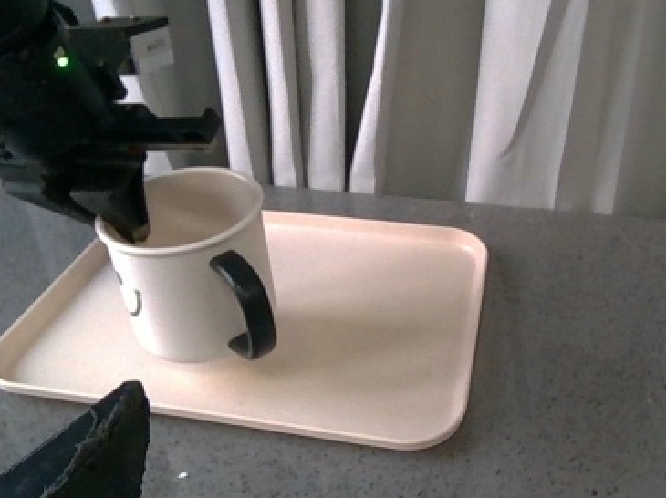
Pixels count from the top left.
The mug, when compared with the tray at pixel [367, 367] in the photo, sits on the left.
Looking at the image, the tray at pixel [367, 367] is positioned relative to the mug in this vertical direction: down.
